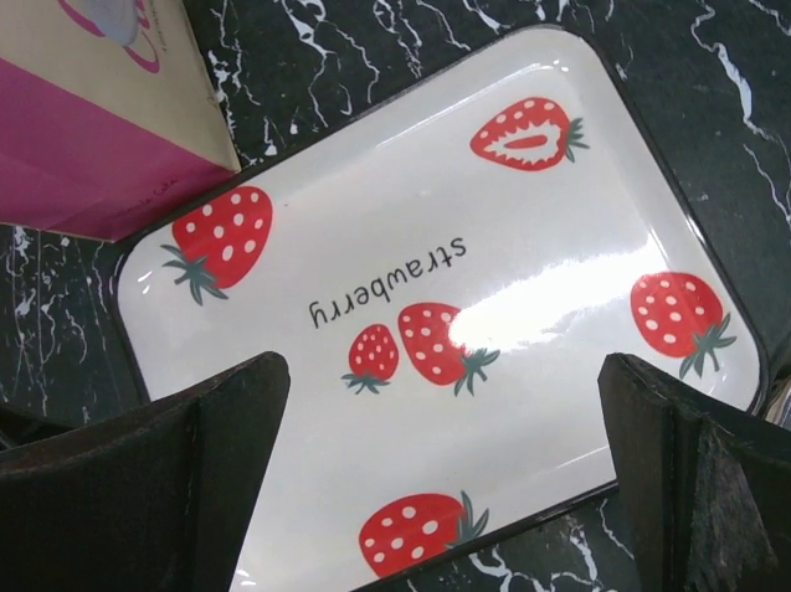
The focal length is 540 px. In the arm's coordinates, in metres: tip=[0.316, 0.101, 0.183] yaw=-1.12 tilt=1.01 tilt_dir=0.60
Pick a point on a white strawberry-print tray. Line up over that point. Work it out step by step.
White strawberry-print tray: at (465, 251)
Where the gripper would land: (516, 364)
Offset right in the image ≈ -0.030 m
Offset up in the image ≈ 0.068 m
Image right, in the arm's axes = (cos(yaw), sin(yaw)) = (cos(-1.12), sin(-1.12)) = (0.436, -0.900)
Image up, in the arm's axes = (-sin(yaw), cos(yaw)) = (0.900, 0.436)
Move = offset right × image right + offset up × image up = -0.030 × (0.436, -0.900) + 0.068 × (0.900, 0.436) = (0.048, 0.057) m
Target = tip + move = (0.316, 0.101) + (0.048, 0.057) = (0.364, 0.158) m
Distance to move = √(0.048² + 0.057²) = 0.075 m
Already lined up (within 0.02 m)? 0.075 ≥ 0.02, so no
